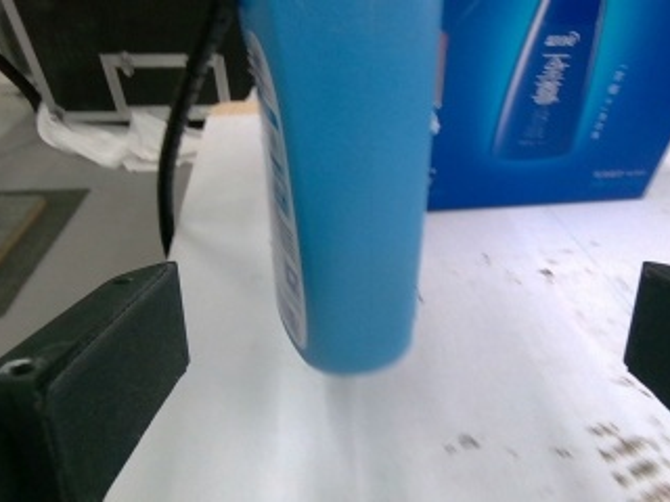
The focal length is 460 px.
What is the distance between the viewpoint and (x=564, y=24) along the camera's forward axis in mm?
276

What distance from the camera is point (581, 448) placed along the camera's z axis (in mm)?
206

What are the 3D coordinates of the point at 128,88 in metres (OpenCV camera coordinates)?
(-0.800, -0.633, 1.820)

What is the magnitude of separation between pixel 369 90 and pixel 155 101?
1.974 metres

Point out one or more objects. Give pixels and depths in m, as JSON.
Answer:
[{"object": "bottle", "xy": [340, 189], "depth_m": 0.115}]

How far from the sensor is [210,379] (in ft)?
0.797

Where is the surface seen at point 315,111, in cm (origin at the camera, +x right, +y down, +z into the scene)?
(-0.4, -3.2, 10.5)

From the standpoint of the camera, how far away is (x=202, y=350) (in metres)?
0.259

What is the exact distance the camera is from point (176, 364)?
0.092 m

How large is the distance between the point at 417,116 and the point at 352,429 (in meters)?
0.162

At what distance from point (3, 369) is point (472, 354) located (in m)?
0.229

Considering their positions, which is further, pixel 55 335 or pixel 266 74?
pixel 266 74

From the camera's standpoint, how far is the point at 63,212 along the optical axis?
1528mm

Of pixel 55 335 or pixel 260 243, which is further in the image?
pixel 260 243

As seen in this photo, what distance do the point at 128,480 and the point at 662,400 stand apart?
0.207m

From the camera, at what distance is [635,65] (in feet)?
0.975

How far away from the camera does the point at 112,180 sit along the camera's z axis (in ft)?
5.492

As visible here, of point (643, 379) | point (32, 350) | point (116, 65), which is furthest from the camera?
point (116, 65)
